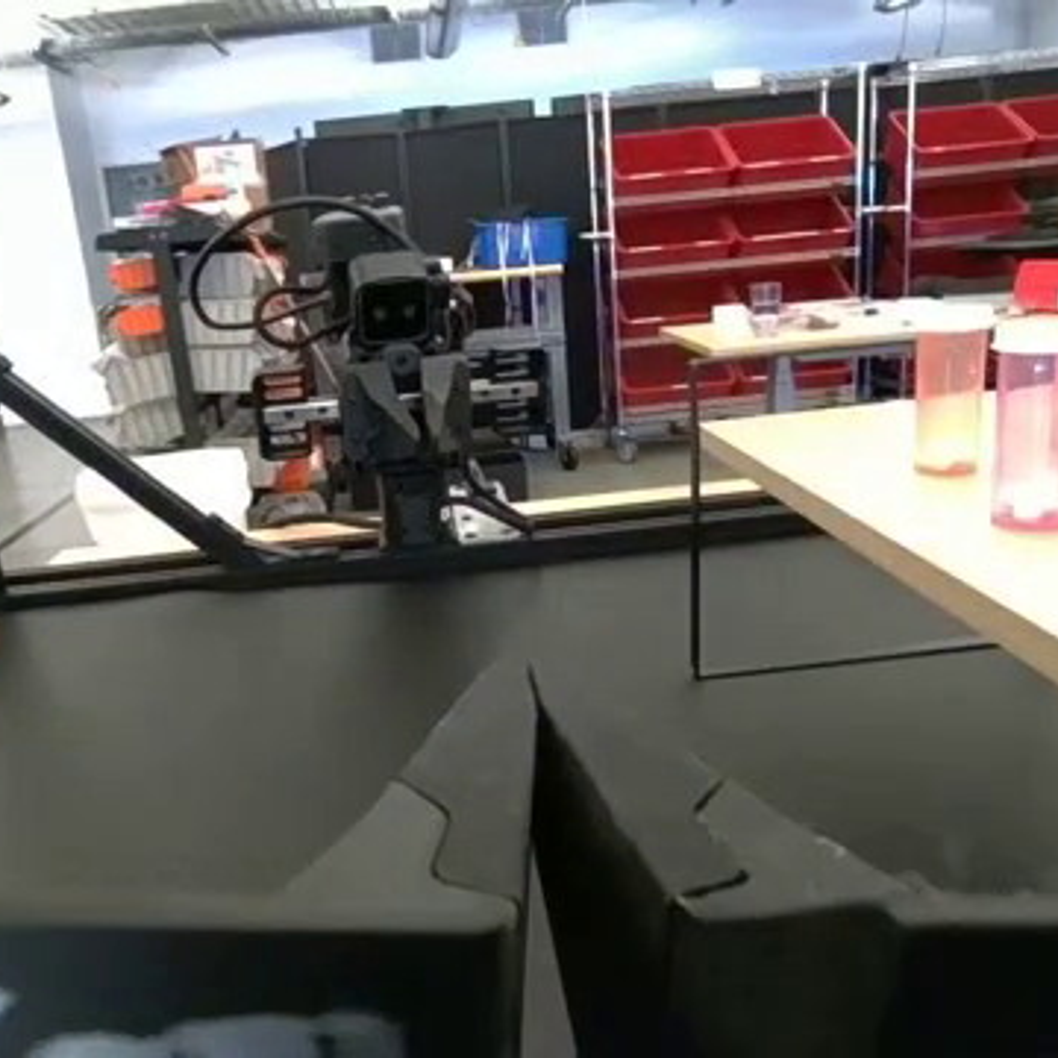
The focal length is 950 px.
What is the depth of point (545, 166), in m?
4.589
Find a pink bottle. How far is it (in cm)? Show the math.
Location: (1044, 342)
Endpoints: (1044, 530), (1047, 319)
Span in the image = √((1047 - 1044)² + (530 - 319)²) = 211 px
Real span ≈ 6.4 cm
Depth = focal length · real span / span in the image = 950 · 6.4 / 211 = 28.8 cm
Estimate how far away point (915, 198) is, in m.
4.449
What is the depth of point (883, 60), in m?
4.551
